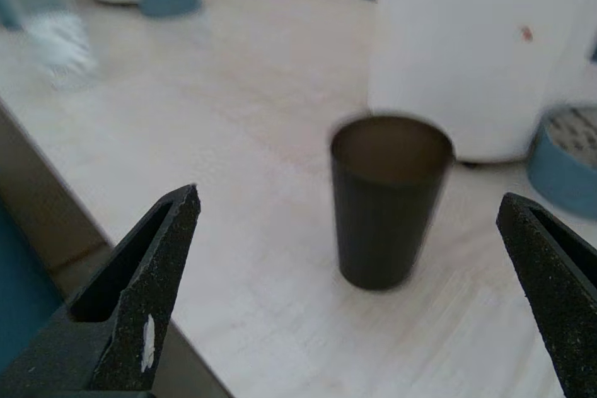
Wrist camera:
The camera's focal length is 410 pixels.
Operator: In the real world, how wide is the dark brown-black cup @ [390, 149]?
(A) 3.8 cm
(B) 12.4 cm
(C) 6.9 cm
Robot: C
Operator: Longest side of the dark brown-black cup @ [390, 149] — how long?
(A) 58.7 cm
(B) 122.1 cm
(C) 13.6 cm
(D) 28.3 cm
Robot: C
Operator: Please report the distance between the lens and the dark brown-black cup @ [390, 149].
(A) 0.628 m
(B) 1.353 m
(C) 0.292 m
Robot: C
